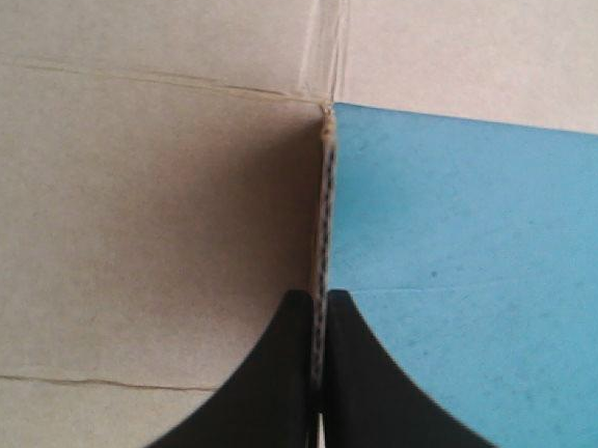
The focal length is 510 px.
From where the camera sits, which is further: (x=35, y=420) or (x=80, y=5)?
(x=35, y=420)

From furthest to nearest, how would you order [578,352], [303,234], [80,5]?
[578,352] > [303,234] > [80,5]

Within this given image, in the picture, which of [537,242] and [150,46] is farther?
[537,242]

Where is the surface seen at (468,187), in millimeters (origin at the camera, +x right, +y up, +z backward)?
(60, 13, -179)

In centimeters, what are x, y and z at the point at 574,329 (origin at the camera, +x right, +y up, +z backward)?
(10.7, -4.1, -20.2)

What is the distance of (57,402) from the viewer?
182 mm

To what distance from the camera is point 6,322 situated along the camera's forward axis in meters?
0.171

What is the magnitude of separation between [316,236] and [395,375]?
91mm

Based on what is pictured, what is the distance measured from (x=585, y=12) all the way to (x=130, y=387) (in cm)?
19.8

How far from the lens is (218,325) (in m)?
0.179

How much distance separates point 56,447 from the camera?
18.6 centimetres

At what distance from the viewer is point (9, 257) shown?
0.542ft

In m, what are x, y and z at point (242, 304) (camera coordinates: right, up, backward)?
(-0.019, -0.027, -0.178)

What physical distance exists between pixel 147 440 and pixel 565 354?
0.527 feet

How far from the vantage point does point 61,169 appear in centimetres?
16.0

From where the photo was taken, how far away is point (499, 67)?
166mm

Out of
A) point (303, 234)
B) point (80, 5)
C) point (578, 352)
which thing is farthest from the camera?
point (578, 352)

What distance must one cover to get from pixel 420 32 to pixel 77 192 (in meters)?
0.119

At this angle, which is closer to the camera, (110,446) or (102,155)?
(102,155)

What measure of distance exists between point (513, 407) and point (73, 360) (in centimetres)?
16.6

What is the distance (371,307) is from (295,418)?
0.119 meters

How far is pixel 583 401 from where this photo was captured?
0.212 m

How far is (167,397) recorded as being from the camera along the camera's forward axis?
0.612ft
